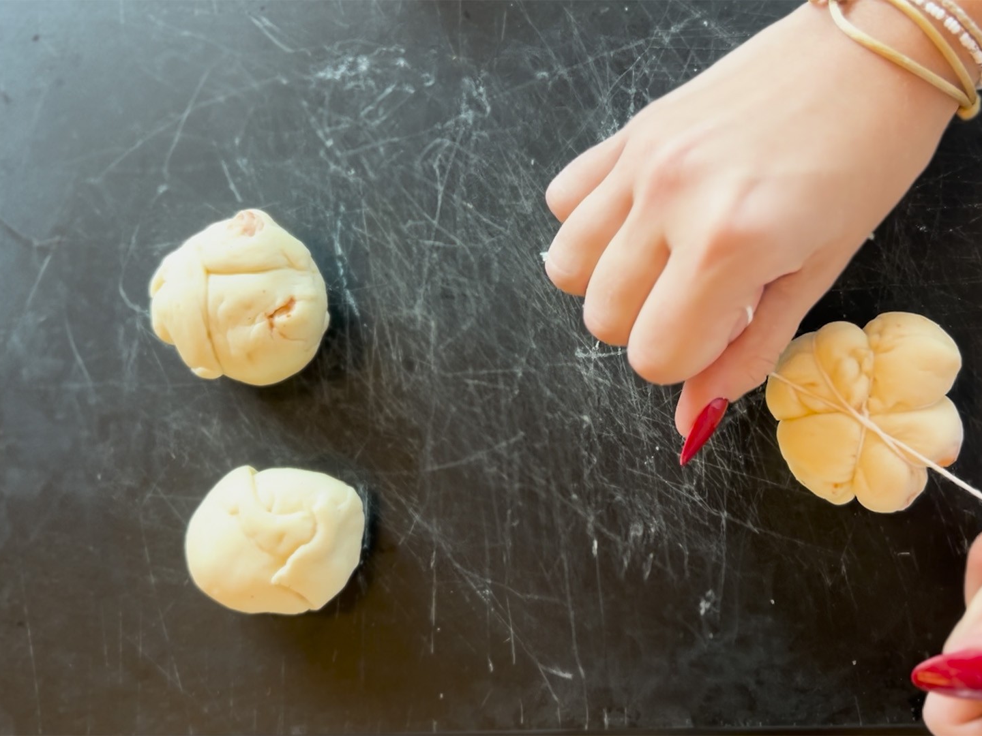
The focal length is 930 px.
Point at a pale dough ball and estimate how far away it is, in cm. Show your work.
Location: (873, 390)
Edge pixels: (808, 487), (931, 322)
Size in the image = √((931 - 808)² + (487 - 322)²) = 206 px
Actual size ≈ 6.8 cm
Depth = focal length · actual size / size in the image = 930 · 6.8 / 206 = 30.7 cm
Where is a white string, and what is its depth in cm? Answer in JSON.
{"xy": [893, 441], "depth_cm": 29.9}
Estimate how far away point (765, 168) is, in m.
0.24
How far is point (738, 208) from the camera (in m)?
0.24
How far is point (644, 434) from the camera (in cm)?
34.9
